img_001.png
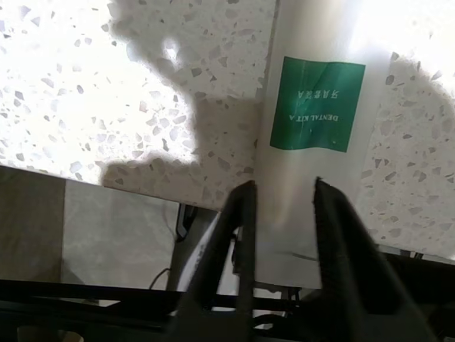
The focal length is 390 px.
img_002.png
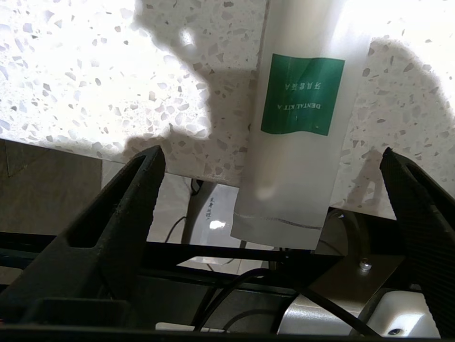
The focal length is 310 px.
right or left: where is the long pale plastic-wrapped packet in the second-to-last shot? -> right
